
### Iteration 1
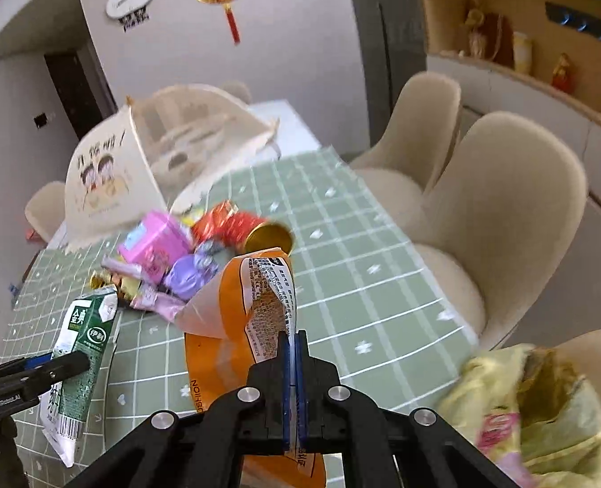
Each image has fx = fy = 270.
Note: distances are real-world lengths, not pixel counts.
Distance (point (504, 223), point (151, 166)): 34.2 inches
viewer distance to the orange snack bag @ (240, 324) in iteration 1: 5.2 inches

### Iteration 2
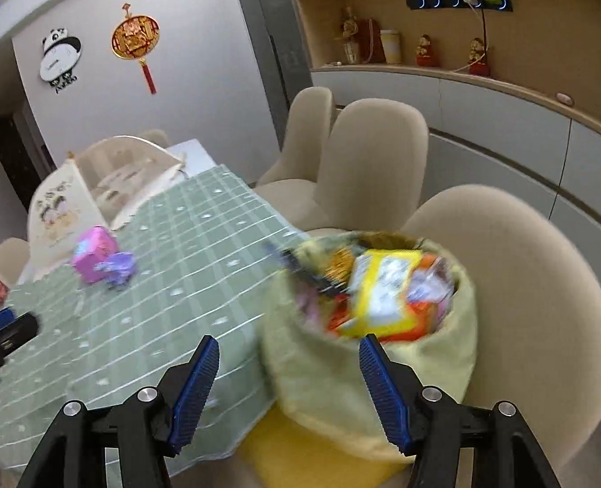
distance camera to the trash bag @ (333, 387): 9.3 inches
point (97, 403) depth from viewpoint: 9.5 inches
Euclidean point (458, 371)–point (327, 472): 11.4 inches
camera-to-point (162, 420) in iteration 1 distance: 2.3 inches
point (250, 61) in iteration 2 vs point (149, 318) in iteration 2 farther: point (250, 61) in iteration 2
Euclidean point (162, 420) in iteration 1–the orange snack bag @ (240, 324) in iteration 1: 2.9 inches
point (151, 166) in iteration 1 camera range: 24.4 inches
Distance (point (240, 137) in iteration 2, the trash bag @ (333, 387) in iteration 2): 87.4 inches
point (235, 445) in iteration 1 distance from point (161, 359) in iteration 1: 11.4 inches
